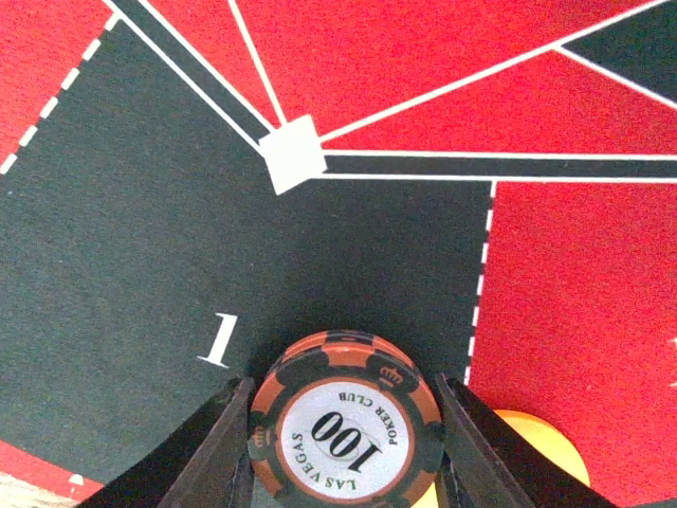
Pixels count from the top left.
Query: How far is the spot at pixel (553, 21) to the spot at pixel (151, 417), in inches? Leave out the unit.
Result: 5.0
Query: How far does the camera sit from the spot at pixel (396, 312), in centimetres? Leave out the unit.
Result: 9.6
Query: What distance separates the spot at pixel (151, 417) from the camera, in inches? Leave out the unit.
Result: 3.9
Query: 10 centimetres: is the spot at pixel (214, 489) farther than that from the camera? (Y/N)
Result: N
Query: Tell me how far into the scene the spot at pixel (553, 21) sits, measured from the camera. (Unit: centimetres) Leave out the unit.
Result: 8.6
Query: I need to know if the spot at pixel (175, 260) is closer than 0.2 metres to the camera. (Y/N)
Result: Y
